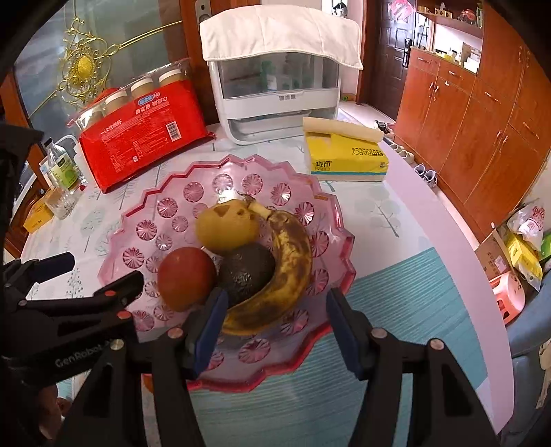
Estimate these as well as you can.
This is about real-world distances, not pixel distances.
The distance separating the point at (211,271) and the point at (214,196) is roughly 123 millimeters.
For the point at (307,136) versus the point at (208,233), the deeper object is the point at (307,136).
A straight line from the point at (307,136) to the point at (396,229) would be 212 millimeters long.
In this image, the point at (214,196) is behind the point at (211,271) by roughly 82 millimeters.
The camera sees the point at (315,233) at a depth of 222 millimeters.
